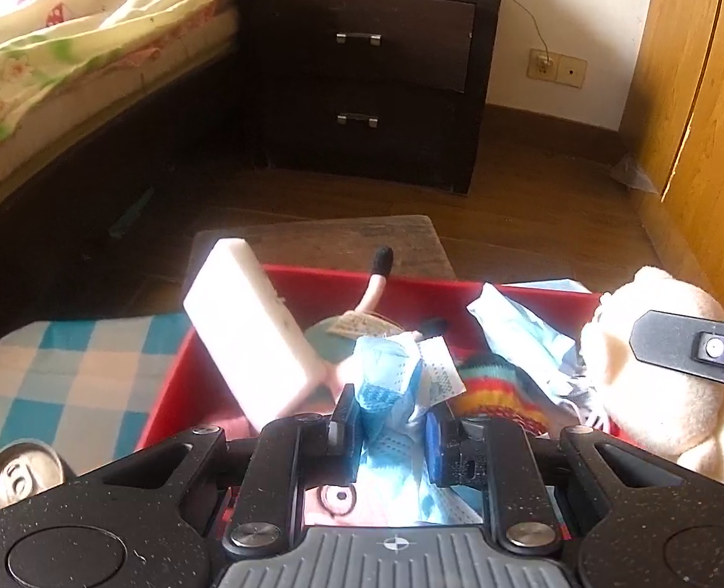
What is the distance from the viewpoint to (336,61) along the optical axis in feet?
2.941

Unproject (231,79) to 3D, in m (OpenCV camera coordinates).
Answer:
(-0.288, -0.462, 0.912)

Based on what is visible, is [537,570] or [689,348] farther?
[689,348]

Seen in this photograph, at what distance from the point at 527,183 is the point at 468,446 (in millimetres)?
1138

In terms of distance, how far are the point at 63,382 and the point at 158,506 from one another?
12.99 inches

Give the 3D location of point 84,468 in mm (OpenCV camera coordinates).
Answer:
(-194, 119, 265)

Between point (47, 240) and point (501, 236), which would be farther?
point (501, 236)

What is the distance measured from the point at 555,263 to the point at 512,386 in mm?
693

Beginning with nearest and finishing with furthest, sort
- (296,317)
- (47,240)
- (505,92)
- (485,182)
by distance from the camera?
(296,317) → (47,240) → (485,182) → (505,92)

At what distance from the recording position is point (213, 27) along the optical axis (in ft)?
2.585

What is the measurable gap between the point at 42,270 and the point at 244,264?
1.444 ft

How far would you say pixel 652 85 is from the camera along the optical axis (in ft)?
3.092

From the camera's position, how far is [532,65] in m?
1.156

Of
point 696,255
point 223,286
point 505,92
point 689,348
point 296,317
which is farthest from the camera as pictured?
point 505,92

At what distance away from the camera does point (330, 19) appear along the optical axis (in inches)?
32.92

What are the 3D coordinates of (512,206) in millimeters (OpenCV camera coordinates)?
(347, -203, 1033)

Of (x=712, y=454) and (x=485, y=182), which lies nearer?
(x=712, y=454)

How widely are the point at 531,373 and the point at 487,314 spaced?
0.160 ft

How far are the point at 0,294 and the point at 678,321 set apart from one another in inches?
24.42

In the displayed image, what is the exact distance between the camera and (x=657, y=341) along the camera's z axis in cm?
12.6

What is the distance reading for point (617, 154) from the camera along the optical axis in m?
1.200

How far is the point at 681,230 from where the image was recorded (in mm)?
795

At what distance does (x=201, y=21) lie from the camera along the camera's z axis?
0.738 m
